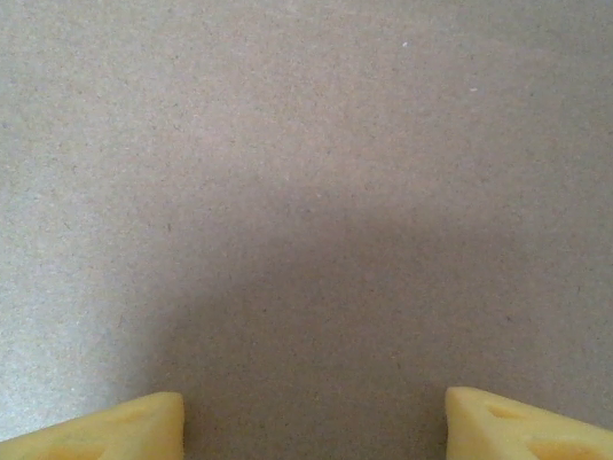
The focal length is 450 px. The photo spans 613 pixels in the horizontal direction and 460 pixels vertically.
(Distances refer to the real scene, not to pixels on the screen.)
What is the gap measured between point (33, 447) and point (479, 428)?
7.1cm

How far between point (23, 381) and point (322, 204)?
76mm

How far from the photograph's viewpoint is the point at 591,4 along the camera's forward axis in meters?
0.108

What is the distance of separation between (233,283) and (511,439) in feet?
0.197

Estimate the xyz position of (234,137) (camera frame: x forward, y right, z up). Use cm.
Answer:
(10.5, -1.7, 2.1)

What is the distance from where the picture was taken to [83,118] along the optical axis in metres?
0.106

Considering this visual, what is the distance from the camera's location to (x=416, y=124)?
10.4 cm

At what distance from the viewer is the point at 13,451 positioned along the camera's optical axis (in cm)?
6.6

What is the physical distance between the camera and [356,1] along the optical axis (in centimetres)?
11.0

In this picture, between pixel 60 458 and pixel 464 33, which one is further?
pixel 464 33

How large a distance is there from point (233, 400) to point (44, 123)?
0.255 feet

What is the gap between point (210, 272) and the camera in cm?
9.9

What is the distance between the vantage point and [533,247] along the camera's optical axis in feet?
0.323

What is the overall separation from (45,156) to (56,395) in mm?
54

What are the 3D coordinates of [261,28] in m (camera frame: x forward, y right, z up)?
(0.109, -0.011, 0.048)

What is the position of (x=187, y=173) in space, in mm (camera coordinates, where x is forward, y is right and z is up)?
(103, -27, 13)

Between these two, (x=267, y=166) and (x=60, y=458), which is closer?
(x=60, y=458)

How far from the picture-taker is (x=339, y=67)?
107 mm

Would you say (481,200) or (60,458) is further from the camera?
(481,200)

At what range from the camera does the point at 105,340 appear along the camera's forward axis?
0.097 metres

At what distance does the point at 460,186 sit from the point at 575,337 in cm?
4.0
